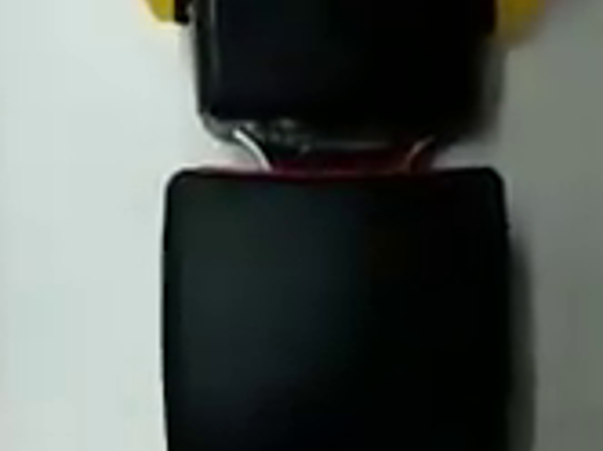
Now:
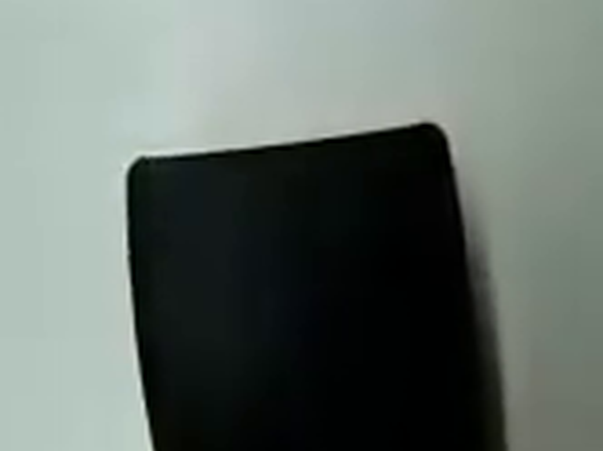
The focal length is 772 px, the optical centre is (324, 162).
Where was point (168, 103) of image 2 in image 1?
out of view
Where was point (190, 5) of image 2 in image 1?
out of view
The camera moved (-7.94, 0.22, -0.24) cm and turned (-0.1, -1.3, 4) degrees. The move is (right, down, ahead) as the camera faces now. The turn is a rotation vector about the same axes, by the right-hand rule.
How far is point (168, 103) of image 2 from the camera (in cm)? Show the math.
Same point in image 1: out of view, so can't triangulate
Depth ≈ 15.2 cm
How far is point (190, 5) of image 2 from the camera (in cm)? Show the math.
Same point in image 1: out of view, so can't triangulate
Depth ≈ 15.7 cm
